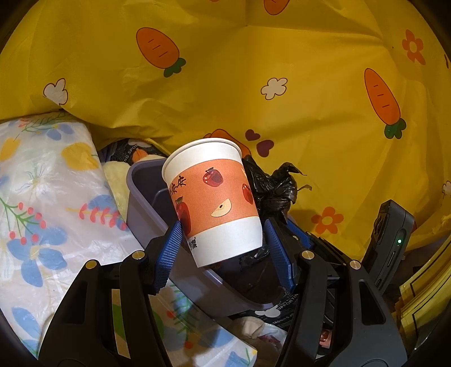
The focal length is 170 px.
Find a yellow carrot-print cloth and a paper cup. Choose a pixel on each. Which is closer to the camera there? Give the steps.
Yellow carrot-print cloth: at (340, 89), depth ≈ 27.6 cm
Paper cup: at (204, 175), depth ≈ 10.7 cm
Depths: 10.7 < 27.6
Answer: paper cup
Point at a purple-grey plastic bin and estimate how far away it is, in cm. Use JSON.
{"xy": [151, 208], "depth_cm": 15.7}
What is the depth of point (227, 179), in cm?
11.0
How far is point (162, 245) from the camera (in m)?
0.083
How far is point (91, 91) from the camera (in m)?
0.247
